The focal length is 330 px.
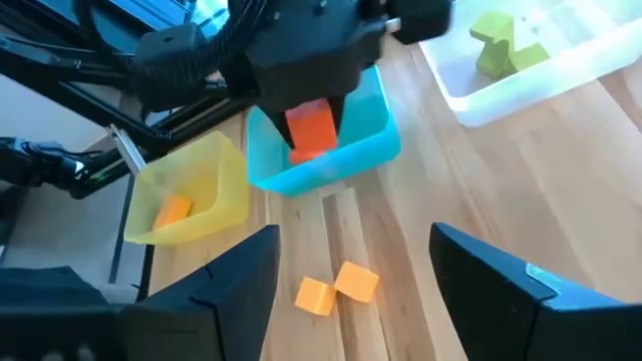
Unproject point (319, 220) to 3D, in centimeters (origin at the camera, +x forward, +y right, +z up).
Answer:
(40.4, -0.9, -4.8)

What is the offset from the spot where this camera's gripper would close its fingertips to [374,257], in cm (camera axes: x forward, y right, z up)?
(24.2, 4.1, -6.3)

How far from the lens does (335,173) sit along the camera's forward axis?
394 mm

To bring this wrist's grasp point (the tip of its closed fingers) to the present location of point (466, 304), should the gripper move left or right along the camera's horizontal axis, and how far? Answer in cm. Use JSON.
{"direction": "right", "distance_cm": 2.5}

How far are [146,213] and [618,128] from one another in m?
0.609

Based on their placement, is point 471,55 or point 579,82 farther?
point 471,55

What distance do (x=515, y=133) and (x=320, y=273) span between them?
257mm

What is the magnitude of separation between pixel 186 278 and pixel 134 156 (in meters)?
0.592

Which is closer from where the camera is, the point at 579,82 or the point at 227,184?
the point at 579,82

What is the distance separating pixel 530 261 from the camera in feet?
0.924

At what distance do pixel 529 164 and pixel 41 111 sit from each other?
3.182 meters

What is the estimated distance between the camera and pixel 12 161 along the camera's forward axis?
2.030 ft

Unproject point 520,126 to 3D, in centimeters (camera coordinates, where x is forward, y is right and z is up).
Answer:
(33.2, 19.9, 5.6)

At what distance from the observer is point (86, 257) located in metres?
2.270

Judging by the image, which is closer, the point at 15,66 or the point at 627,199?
the point at 627,199

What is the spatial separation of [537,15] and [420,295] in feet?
1.126

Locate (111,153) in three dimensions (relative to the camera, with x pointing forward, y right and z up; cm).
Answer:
(71.5, -47.5, 6.0)

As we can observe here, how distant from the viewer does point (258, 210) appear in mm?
460

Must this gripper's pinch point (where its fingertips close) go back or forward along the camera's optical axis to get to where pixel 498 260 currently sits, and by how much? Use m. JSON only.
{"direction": "back", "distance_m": 0.032}

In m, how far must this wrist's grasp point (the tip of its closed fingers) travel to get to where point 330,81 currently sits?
0.079

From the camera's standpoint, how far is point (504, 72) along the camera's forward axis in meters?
0.360

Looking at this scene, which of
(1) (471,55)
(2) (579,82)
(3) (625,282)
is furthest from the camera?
(1) (471,55)

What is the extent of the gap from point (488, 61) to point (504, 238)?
0.194 m

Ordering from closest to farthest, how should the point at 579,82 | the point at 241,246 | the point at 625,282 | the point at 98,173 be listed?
the point at 241,246
the point at 625,282
the point at 579,82
the point at 98,173

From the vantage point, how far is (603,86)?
309 millimetres

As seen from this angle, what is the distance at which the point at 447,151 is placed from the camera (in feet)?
1.181

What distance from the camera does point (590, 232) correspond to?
0.884 feet
